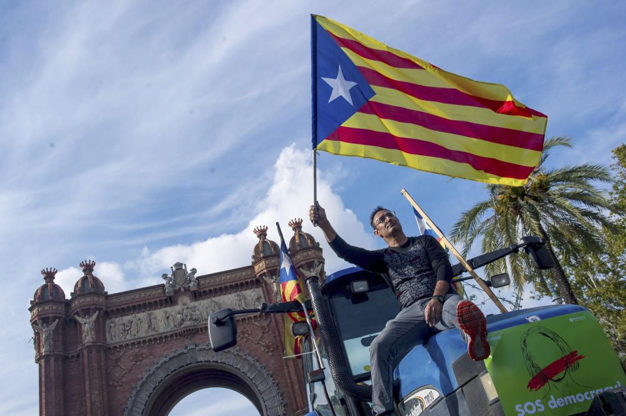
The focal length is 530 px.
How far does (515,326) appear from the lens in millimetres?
2949

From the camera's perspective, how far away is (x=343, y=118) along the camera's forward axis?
16.6 feet

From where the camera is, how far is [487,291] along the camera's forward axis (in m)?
6.24

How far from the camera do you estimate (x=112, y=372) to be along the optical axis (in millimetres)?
24281

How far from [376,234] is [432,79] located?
2.16 meters

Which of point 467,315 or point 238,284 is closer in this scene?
point 467,315

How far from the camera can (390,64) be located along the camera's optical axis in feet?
17.9

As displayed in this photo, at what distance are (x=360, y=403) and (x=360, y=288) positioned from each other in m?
0.96

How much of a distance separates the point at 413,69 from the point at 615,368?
11.5 feet

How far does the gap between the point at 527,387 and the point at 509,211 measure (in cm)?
1176

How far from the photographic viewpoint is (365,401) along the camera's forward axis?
417 cm

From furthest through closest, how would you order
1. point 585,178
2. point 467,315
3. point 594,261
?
point 594,261 > point 585,178 > point 467,315

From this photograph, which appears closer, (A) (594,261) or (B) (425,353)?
(B) (425,353)

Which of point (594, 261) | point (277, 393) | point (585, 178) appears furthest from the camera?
point (277, 393)

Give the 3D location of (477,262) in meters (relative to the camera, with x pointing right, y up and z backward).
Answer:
(1.43, -0.47, -4.60)

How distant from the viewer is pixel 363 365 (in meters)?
4.74

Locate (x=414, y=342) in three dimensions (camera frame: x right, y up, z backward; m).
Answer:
(0.68, -0.89, -3.51)

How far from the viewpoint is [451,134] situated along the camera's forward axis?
207 inches

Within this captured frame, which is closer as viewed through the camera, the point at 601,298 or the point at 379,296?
the point at 379,296

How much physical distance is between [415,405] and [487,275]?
11.6 meters

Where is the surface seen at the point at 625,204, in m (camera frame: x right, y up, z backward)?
(9.68, 0.10, -16.38)

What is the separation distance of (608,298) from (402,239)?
18334mm

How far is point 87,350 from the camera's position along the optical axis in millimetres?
24172
